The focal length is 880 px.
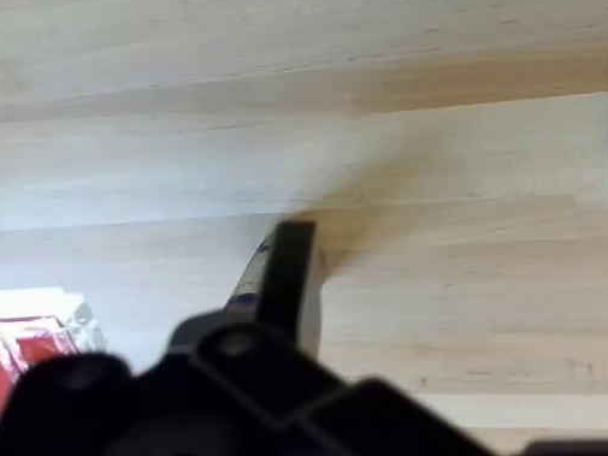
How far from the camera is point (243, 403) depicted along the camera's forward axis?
4.29 inches

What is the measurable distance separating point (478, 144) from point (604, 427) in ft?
0.773

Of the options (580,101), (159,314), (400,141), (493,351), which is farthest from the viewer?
(159,314)

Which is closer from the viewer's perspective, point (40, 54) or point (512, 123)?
point (512, 123)

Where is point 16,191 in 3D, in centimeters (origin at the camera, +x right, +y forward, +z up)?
(-20.1, 64.4, 2.6)

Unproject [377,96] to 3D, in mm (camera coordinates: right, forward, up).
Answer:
(43, 514, 77)

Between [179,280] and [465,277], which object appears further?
[179,280]

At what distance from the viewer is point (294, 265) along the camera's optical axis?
142mm

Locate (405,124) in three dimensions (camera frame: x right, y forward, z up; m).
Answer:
(0.060, 0.520, 0.062)

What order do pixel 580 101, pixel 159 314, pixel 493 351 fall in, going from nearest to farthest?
pixel 580 101 < pixel 493 351 < pixel 159 314

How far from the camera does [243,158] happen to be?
1.863 feet

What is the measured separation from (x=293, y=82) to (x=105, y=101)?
13.0 cm

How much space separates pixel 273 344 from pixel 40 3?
0.483m

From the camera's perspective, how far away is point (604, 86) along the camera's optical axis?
468 millimetres

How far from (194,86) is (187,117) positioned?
0.023 metres

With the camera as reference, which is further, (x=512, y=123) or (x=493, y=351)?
(x=493, y=351)

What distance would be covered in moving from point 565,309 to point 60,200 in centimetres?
35.2

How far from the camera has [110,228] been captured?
636 millimetres

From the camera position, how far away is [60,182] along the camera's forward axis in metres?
0.626

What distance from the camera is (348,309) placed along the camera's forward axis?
615mm

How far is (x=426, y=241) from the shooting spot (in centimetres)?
56.2

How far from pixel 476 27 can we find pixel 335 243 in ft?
0.595

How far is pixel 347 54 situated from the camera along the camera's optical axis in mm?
505
